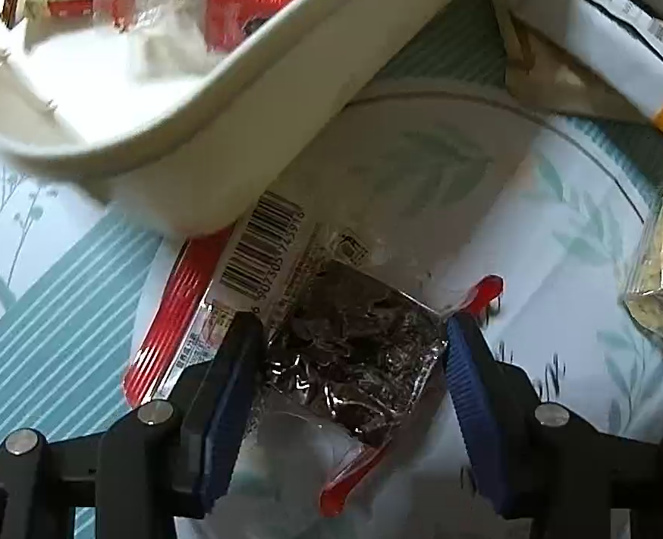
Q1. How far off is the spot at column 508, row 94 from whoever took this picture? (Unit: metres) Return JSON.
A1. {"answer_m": 0.145}

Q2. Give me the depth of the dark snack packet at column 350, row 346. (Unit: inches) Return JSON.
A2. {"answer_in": 4.8}

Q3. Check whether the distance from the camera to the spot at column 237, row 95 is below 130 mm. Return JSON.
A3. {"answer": true}

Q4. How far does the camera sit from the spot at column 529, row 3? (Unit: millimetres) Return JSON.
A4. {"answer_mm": 125}

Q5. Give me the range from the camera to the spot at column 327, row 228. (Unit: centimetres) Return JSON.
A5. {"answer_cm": 13.1}

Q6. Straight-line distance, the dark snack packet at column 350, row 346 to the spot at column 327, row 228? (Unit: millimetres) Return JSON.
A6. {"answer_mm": 34}

